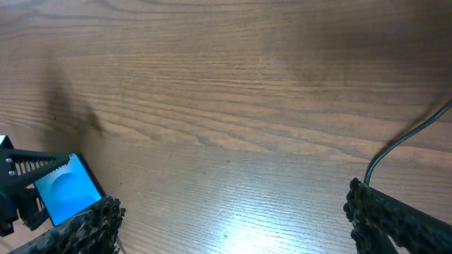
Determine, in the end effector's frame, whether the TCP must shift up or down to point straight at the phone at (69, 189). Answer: down
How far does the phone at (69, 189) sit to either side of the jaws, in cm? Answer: left by 25.0 cm
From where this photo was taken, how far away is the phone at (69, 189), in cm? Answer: 36.6 cm
